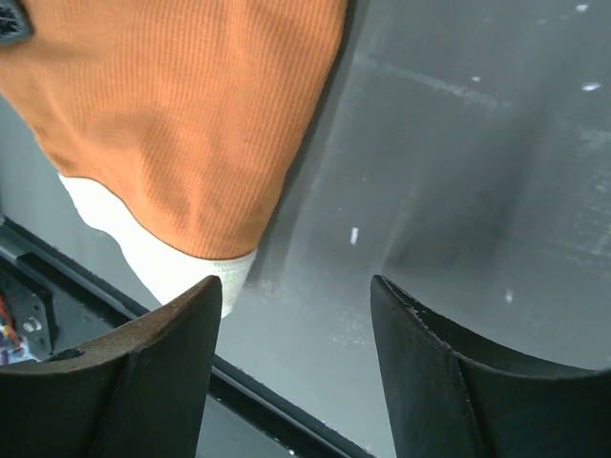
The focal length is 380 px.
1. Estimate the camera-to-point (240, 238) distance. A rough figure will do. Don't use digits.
fifteen centimetres
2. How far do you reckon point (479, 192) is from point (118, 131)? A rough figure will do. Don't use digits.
fourteen centimetres
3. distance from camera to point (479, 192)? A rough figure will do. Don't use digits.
thirteen centimetres
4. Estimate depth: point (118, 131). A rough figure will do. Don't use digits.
sixteen centimetres
